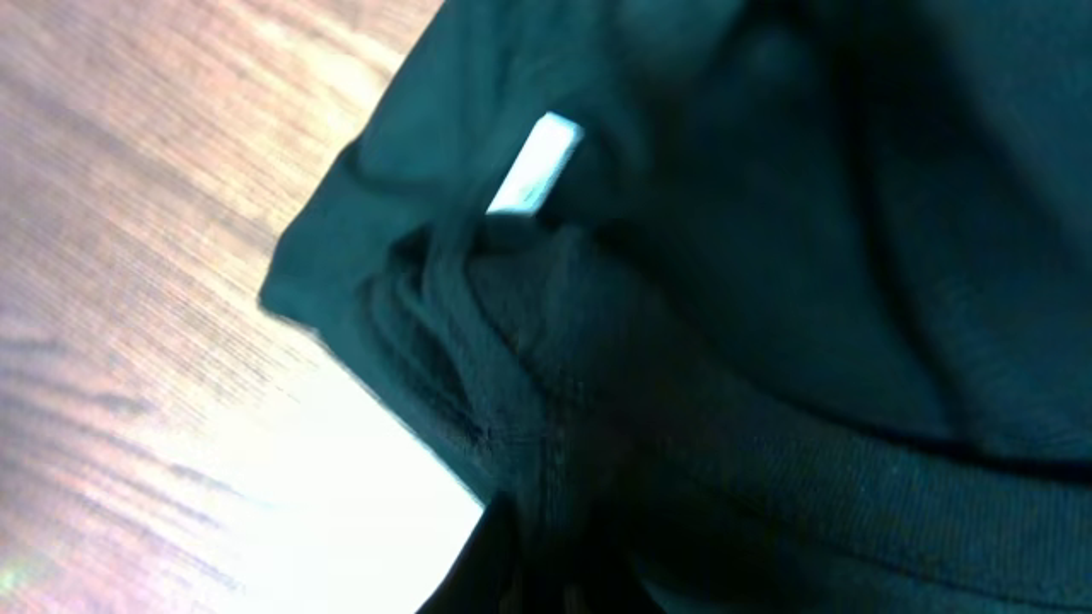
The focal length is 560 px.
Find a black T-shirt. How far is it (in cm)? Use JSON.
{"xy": [741, 365], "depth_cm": 15.2}
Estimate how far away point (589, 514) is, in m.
0.08
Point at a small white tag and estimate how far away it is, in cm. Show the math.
Position in the image: (555, 135)
Edges: (512, 212), (564, 118)
Span in the image = √((564 − 512)² + (212 − 118)²) = 107 px
Physical span ≈ 2.9 cm
Depth = focal length × physical span ÷ span in the image = 560 × 2.9 ÷ 107 = 15.2 cm
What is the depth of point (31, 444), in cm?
24.0
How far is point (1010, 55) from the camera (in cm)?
12.9
